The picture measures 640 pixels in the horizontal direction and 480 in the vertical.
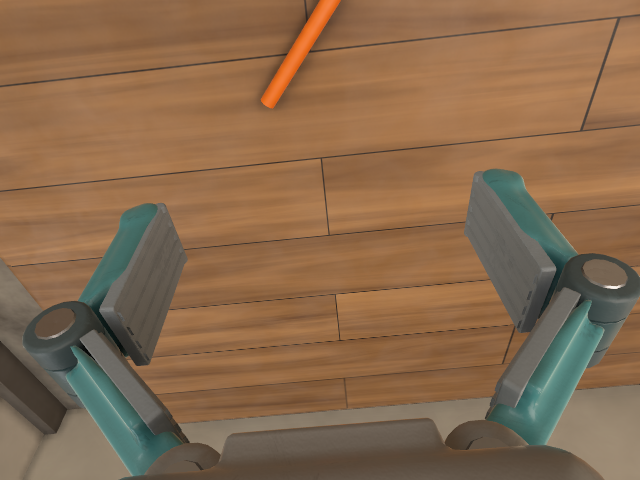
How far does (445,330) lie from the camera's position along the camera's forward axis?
535 millimetres

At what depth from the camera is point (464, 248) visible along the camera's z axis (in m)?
0.444

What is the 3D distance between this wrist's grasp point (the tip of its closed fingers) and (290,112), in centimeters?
22.6

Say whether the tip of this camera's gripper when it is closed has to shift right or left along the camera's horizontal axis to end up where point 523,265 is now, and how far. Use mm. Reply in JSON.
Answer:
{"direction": "right", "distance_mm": 49}

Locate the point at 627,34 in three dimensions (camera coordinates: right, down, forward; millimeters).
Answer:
(233, -156, 311)

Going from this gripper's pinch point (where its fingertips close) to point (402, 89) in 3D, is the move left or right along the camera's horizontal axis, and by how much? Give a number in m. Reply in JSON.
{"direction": "right", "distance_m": 0.066}

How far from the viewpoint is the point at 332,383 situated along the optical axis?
0.606m

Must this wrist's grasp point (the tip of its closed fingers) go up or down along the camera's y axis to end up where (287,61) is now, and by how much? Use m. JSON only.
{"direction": "up", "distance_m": 0.124}

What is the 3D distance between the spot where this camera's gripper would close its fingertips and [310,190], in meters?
0.256

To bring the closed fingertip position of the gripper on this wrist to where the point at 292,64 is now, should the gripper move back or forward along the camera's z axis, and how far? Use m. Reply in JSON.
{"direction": "forward", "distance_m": 0.167}

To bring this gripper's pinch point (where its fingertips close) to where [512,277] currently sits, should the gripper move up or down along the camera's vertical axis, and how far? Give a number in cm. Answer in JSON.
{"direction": "down", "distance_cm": 1.8}

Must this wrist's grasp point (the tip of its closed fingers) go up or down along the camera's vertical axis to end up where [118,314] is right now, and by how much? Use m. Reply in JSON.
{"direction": "down", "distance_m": 0.026}

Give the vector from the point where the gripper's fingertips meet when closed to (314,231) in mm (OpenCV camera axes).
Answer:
(-6, -1, 284)

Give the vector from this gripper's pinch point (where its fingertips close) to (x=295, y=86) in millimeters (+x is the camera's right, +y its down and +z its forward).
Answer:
(-20, -114, 189)

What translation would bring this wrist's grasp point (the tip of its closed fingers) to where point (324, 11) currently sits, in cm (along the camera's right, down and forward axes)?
(0.3, -14.9, 14.6)

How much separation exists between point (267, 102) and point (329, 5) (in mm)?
82

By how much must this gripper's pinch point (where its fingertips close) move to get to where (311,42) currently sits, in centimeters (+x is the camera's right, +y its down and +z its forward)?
(-0.6, -13.4, 15.9)

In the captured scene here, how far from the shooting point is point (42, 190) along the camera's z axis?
0.377 metres
